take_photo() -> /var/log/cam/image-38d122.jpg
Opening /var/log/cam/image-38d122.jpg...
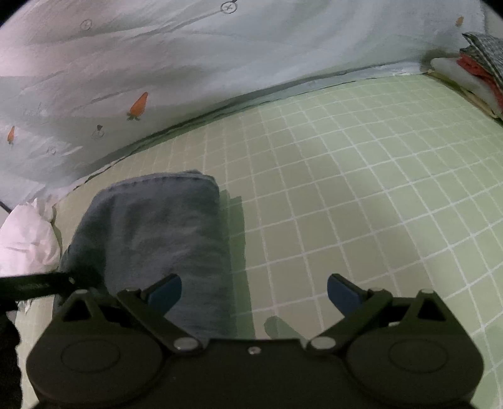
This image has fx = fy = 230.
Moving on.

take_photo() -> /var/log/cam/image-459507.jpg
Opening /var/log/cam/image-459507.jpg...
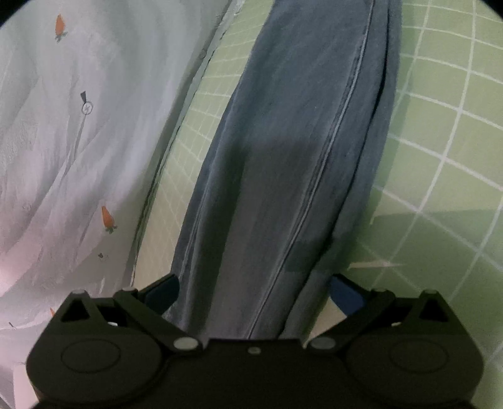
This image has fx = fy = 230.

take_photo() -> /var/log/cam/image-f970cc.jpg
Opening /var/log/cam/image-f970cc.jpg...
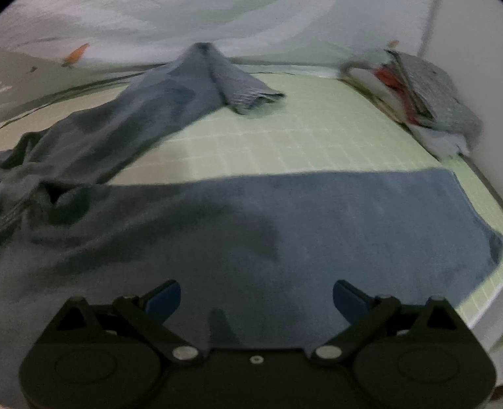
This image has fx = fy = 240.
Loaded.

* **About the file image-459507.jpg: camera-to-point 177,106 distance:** 45.9cm
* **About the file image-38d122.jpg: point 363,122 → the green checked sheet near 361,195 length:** 15.8cm
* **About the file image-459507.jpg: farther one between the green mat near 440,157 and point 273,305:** point 273,305
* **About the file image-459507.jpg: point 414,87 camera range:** 12.0cm
